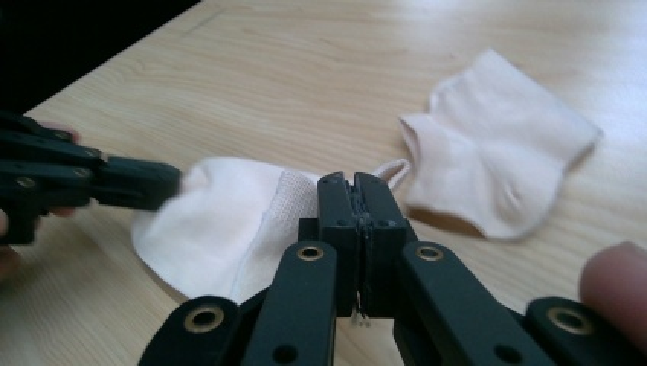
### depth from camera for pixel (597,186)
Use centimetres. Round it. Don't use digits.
Seventeen centimetres

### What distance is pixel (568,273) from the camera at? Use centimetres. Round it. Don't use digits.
Fifteen centimetres

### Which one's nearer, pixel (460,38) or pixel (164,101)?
Pixel (460,38)

